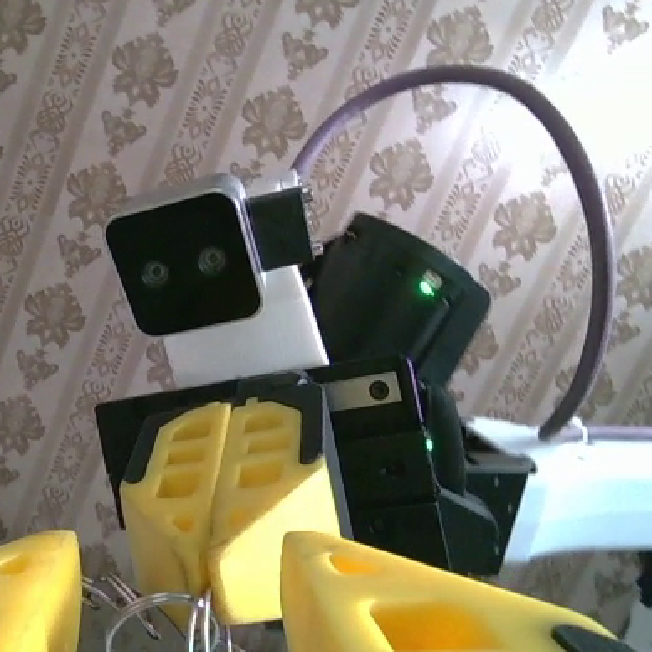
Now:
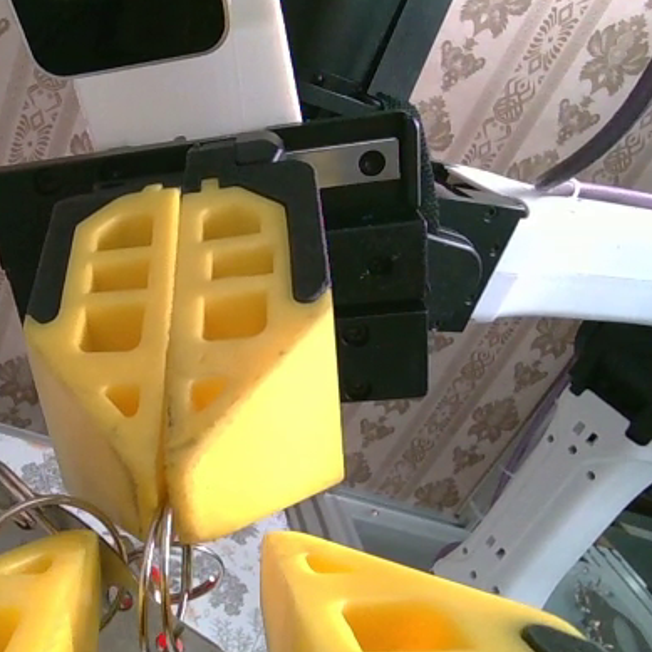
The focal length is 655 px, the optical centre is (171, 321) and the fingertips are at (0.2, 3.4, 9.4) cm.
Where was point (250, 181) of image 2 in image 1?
[279, 397]
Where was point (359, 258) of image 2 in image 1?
[377, 461]
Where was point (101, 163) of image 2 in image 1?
[180, 393]
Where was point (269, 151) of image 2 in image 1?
[294, 379]
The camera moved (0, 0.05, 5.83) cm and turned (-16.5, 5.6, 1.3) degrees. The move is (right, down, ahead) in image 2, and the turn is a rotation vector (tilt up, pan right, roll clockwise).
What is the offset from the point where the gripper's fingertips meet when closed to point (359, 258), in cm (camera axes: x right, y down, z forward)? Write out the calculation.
In image 1: (377, 461)
Lens distortion: small
With the camera's turn undone = (377, 461) rotated by (16.5, -5.6, -1.3) degrees = (306, 265)
Parallax in x = 306 - 359 = -53 px
Pixels from centre = 306 - 171 = 135 px
Depth = (focal length * move right - pixels from centre * move ahead) / parallax = (655 * 0 - 135 * 5.83) / (-53) = (0 - 787.05) / (-53) = -787.05 / (-53) = 14.8 cm
Right of the camera = (x - centre x) * depth / focal length = (359 - 171) * 14.8 / 655 = 4.2 cm
Down from the camera = (y - centre y) * depth / focal length = (258 - 321) * 14.8 / 655 = -1.4 cm
From the fingertips = (right, down, depth) - fingertips = (4.2, -1.4, 14.8) - (0.2, 3.4, 9.4) = (4.0, -4.8, 5.4) cm
Between the fingers? no
